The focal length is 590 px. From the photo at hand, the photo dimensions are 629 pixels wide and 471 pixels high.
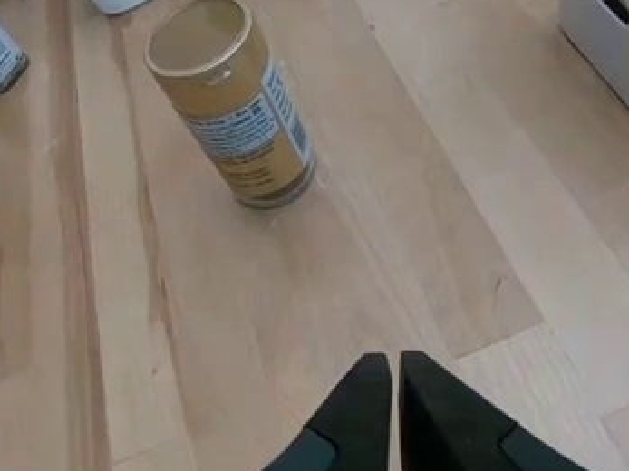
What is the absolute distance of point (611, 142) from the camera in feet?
1.050

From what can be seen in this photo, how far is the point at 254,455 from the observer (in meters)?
0.284

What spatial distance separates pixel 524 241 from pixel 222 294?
0.563 feet

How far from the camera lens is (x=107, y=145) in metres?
0.449

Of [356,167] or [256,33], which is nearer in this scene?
[256,33]

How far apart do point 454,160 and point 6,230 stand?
32.0 cm

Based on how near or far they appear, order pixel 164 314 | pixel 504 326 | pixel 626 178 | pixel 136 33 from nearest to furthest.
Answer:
pixel 504 326 < pixel 626 178 < pixel 164 314 < pixel 136 33

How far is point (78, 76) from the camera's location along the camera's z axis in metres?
0.510

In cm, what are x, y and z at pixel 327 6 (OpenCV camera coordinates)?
(1.0, -17.6, 46.1)

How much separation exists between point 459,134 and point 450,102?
0.094 ft

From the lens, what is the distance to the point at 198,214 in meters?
0.383

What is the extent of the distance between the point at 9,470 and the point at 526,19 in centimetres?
41.9

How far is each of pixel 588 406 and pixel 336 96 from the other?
0.827 ft

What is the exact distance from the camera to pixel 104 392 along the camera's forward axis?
0.330 meters

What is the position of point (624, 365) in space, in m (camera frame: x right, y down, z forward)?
(0.140, 0.058, 0.255)

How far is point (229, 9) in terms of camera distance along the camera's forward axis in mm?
300

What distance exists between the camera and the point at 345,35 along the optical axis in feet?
1.429

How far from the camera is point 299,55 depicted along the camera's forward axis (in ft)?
1.439

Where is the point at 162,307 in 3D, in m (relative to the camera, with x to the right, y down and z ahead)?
(-0.091, 0.043, 0.351)

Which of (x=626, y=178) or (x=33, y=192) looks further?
(x=33, y=192)

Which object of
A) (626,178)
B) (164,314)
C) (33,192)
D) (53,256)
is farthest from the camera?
(33,192)

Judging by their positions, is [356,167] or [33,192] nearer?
[356,167]

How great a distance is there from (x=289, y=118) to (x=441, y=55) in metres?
0.131
